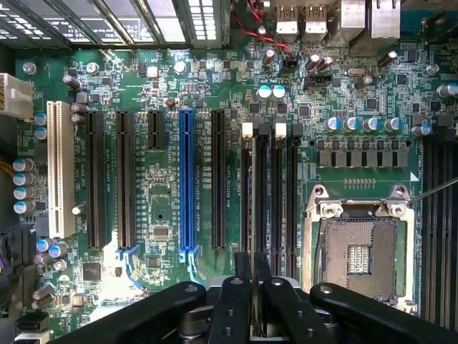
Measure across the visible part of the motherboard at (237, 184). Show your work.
True size: about 26.7 cm
Edges: (18, 195), (422, 176)
Apparent size = sqrt((422 - 18)^2 + (195 - 176)^2) = 404 px
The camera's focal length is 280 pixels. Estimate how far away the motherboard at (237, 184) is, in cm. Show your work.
Distance = focal length * true size / apparent size = 280 * 26.7 / 404 = 18.5 cm
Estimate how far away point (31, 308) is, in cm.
19.0
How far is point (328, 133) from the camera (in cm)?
18.9
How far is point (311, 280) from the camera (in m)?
0.190
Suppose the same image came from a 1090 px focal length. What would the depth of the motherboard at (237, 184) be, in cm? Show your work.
Distance = focal length * true size / apparent size = 1090 * 26.7 / 404 = 72.0 cm
